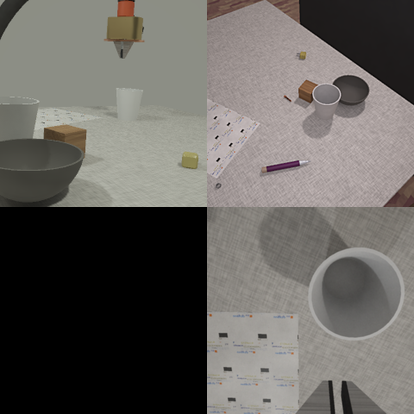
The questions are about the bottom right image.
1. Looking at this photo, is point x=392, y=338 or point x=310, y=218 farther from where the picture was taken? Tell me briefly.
Looks like point x=392, y=338.
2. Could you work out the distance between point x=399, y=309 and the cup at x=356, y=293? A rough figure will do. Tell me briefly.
approx 9 centimetres
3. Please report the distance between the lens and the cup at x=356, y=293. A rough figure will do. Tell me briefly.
About 27 centimetres.
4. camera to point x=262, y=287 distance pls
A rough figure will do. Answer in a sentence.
Its depth is about 28 centimetres.
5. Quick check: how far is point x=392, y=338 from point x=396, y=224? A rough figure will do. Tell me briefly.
15 centimetres
